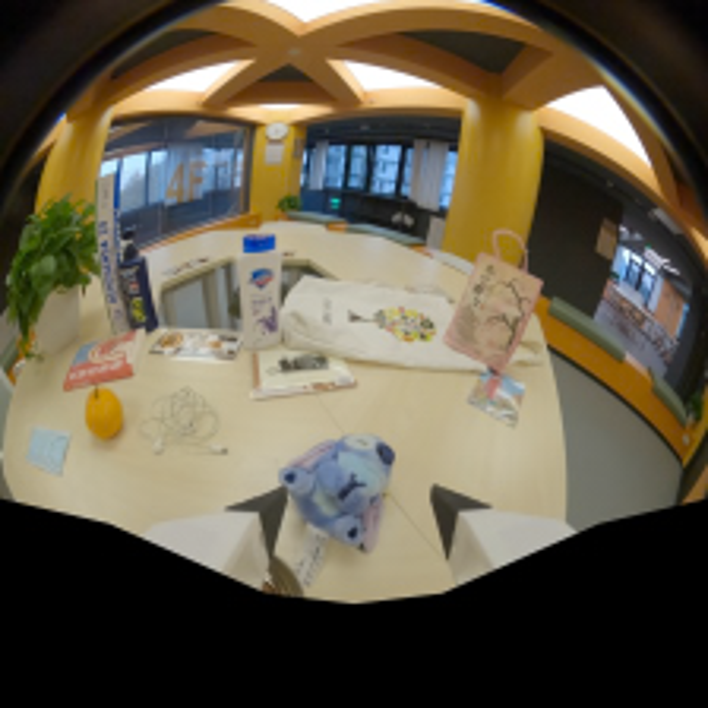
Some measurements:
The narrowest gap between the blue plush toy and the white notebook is 5 inches.
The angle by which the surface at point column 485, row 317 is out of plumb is 21°.
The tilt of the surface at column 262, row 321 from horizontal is 87°.
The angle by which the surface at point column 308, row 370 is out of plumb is 89°.
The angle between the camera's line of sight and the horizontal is 35°.
